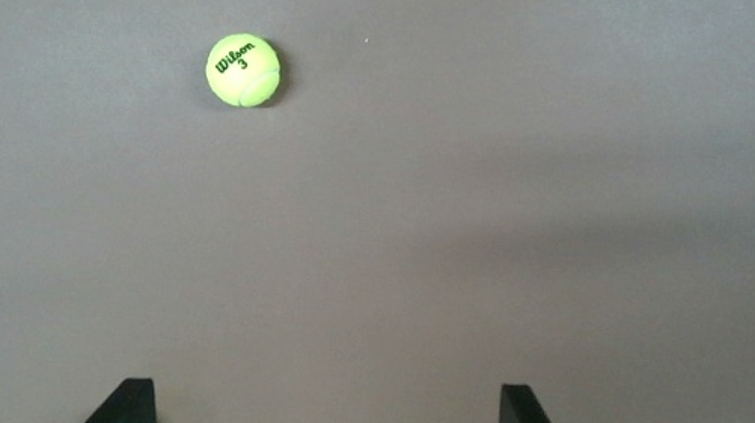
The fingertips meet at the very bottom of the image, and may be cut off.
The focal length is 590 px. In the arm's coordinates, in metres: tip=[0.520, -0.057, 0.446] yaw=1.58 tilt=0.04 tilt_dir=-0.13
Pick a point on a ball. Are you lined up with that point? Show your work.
Ball: at (241, 65)
Going straight down, the gripper lands at: (357, 200)
Offset right in the image ≈ -0.102 m
Offset up in the image ≈ 0.135 m
Image right, in the arm's axes = (cos(yaw), sin(yaw)) = (cos(1.58), sin(1.58)) = (-0.009, 1.000)
Image up, in the arm's axes = (-sin(yaw), cos(yaw)) = (-1.000, -0.009)
Move = offset right × image right + offset up × image up = -0.102 × (-0.009, 1.000) + 0.135 × (-1.000, -0.009) = (-0.134, -0.103) m
Target = tip + move = (0.520, -0.057) + (-0.134, -0.103) = (0.386, -0.160) m
Distance to move = √((-0.134)² + (-0.103)²) = 0.169 m
Lined up (within 0.02 m)? 0.169 ≥ 0.02, so no
